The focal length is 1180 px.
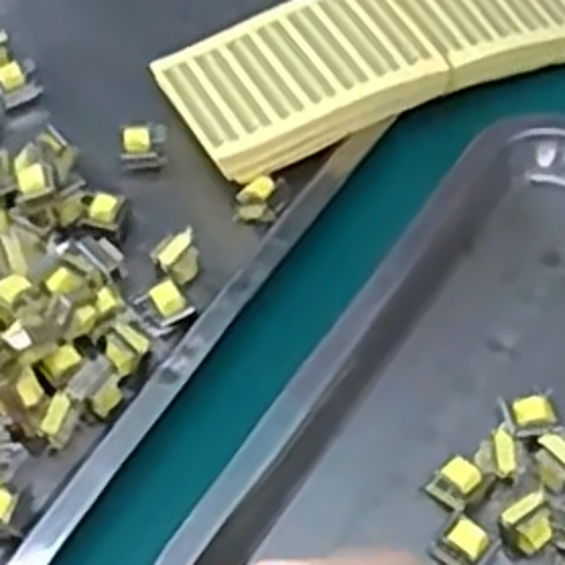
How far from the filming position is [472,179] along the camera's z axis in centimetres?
49.9

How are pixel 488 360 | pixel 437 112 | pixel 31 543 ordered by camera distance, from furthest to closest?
1. pixel 437 112
2. pixel 488 360
3. pixel 31 543

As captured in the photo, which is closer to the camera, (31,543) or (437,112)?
(31,543)

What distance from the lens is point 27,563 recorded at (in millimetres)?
394

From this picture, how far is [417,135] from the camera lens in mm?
517

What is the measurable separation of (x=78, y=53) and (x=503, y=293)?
0.869 ft

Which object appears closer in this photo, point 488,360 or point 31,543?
point 31,543

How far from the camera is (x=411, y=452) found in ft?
1.437

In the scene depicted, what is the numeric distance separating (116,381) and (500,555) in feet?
0.511

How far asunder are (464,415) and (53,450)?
0.156 m

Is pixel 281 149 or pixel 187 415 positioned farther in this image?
pixel 281 149

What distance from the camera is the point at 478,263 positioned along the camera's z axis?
1.583 feet

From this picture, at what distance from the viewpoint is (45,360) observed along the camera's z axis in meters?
0.442

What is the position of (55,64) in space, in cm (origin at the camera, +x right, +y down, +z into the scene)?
(-11.5, -11.1, 61.1)

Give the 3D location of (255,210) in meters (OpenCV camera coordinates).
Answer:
(-0.011, -0.030, 0.499)

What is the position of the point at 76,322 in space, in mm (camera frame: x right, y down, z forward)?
(-78, 15, 450)

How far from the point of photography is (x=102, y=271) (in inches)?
18.36

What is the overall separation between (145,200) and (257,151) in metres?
0.061

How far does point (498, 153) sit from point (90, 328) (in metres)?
0.189

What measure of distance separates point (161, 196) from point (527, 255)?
16.1cm

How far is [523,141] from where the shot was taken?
50.9 cm

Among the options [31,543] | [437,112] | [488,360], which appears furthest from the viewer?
[437,112]
